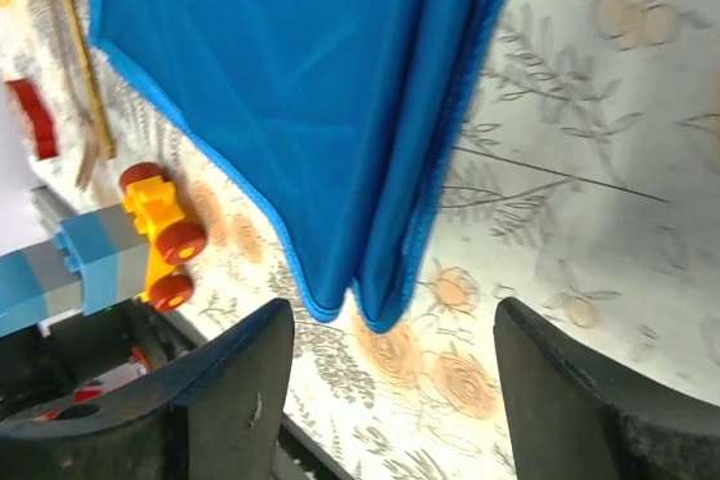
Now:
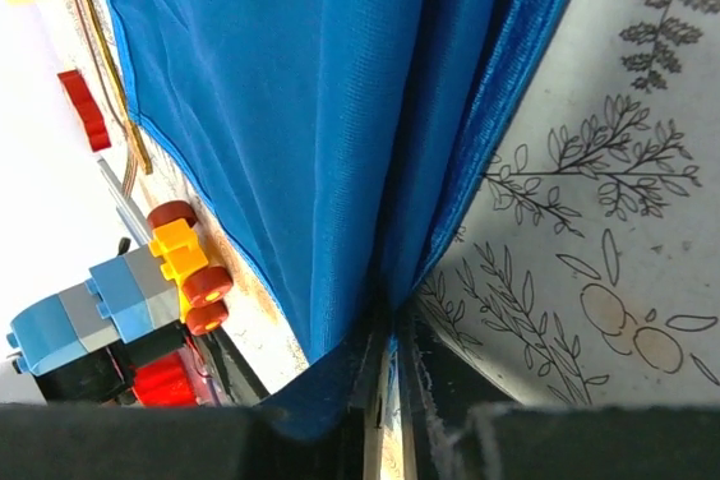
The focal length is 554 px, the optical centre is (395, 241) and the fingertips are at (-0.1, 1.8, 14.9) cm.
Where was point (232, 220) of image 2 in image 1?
[227, 131]
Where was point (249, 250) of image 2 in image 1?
[243, 161]
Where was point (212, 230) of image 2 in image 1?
[190, 181]
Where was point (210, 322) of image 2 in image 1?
[174, 297]
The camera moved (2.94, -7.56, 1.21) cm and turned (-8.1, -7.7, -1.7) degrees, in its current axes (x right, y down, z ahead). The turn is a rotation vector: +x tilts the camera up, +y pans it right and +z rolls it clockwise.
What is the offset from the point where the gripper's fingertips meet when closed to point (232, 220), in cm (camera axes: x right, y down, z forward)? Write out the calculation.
Match in image 1: (227, 131)
Lens distortion: small
Without the rotation = (227, 131) rotated by (8.1, 7.7, 1.7) degrees = (305, 47)
Parallax in y = 47 - 220 = -173 px
Pixels from centre = 47 - 241 = -194 px
Depth = (focal length × move down - pixels from centre × move ahead) / parallax = (554 × (-7.56) - (-194) × 1.21) / (-173) = (-4188.24 - (-234.74)) / (-173) = -3953.5 / (-173) = 22.9 cm
Right of the camera = (x - centre x) × depth / focal length = (232 - 395) × 22.9 / 554 = -6.7 cm
Down from the camera = (y - centre y) × depth / focal length = (220 - 241) × 22.9 / 554 = -0.9 cm
From the fingertips = (right, down, depth) - fingertips = (-6.7, -0.9, 22.9) - (-0.1, 1.8, 14.9) = (-6.6, -2.7, 8.0) cm
Between the fingers? no
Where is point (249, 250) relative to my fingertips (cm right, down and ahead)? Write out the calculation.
Match in image 1: (243, 161)
Lens distortion: small
Without the rotation = (243, 161) rotated by (8.1, 7.7, 1.7) degrees = (321, 79)
Parallax in y = 79 - 250 = -171 px
Pixels from centre = 79 - 241 = -162 px
Depth = (focal length × move down - pixels from centre × move ahead) / parallax = (554 × (-7.56) - (-162) × 1.21) / (-171) = (-4188.24 - (-196.02)) / (-171) = -3992.22 / (-171) = 23.3 cm
Right of the camera = (x - centre x) × depth / focal length = (249 - 395) × 23.3 / 554 = -6.1 cm
Down from the camera = (y - centre y) × depth / focal length = (250 - 241) × 23.3 / 554 = 0.4 cm
From the fingertips = (right, down, depth) - fingertips = (-6.1, 0.4, 23.3) - (-0.1, 1.8, 14.9) = (-6.0, -1.4, 8.4) cm
Between the fingers? no
